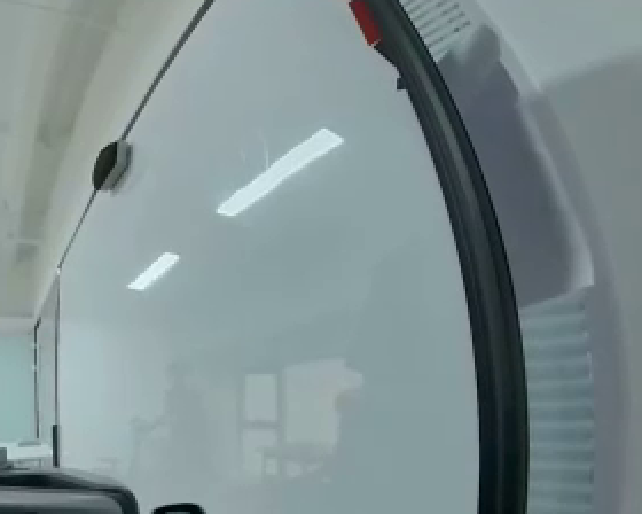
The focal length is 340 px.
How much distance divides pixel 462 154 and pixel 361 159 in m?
0.071

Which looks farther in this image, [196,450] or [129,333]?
[129,333]

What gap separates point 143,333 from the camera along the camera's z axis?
1.433ft

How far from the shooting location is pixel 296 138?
0.971ft

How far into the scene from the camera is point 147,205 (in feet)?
1.602

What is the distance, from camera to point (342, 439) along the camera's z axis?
8.23 inches

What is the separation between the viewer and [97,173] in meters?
0.609

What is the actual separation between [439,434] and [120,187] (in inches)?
25.55

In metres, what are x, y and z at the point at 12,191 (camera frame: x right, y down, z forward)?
(-3.043, -0.950, 2.788)

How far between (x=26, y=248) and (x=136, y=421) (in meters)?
4.938

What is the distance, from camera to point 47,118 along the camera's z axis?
2.365m

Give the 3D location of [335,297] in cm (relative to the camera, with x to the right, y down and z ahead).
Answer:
(1.0, 2.6, 24.0)

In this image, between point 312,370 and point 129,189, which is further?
point 129,189

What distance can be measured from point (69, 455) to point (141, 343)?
659 mm

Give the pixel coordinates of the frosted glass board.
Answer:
[290, 363]

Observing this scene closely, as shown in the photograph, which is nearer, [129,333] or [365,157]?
[365,157]

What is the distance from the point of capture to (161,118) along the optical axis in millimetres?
502

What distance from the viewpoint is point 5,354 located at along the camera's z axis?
3.256m
